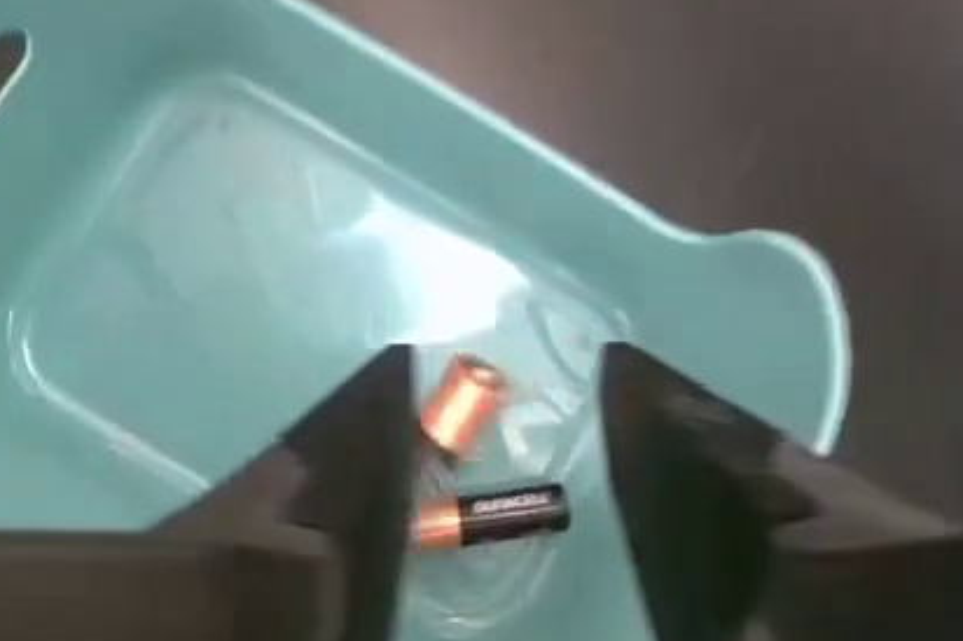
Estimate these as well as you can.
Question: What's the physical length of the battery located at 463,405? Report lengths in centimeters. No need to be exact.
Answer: 3 centimetres

